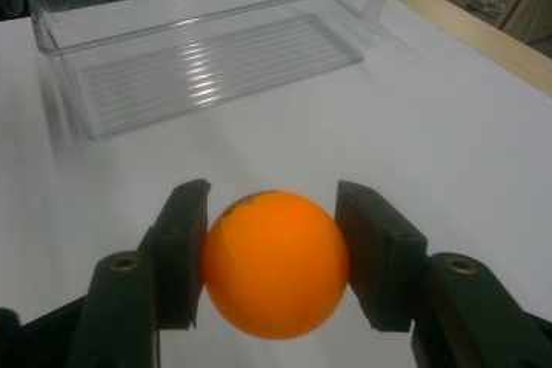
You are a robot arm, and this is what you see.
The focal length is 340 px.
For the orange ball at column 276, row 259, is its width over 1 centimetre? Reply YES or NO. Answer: YES
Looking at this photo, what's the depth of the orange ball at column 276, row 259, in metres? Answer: Approx. 0.065 metres
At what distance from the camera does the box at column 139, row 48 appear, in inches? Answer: Approx. 8.1 inches
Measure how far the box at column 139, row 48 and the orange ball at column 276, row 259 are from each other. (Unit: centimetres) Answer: Approx. 18.6 centimetres
